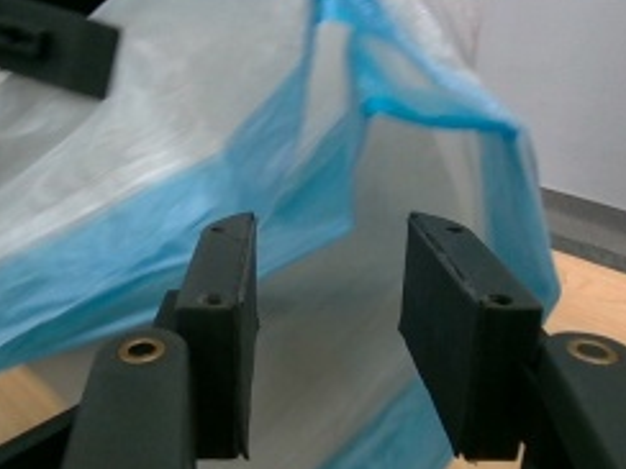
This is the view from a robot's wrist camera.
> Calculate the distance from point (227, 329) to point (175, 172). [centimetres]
9.8 centimetres
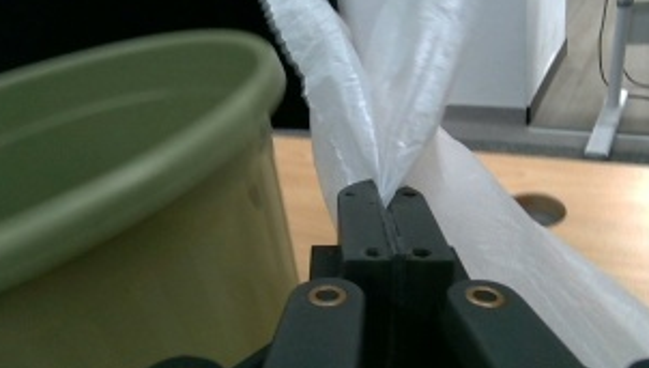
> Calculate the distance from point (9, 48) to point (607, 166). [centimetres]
119.0 centimetres
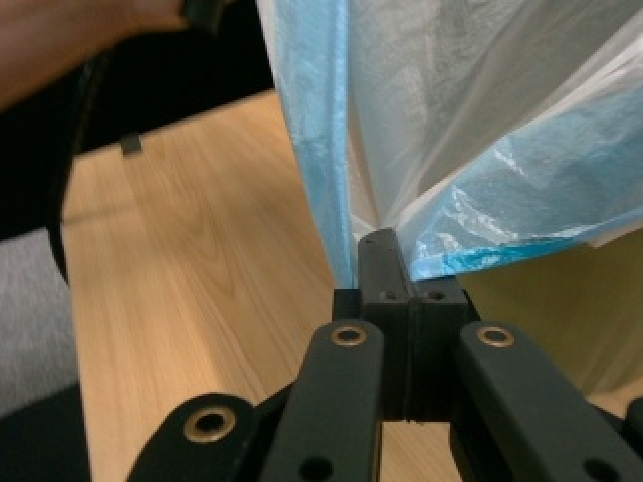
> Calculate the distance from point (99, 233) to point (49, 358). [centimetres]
97.7 centimetres
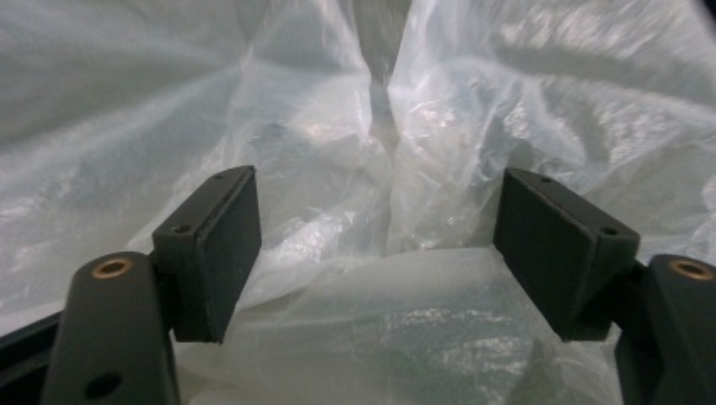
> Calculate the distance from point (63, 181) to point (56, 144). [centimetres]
2.6 centimetres
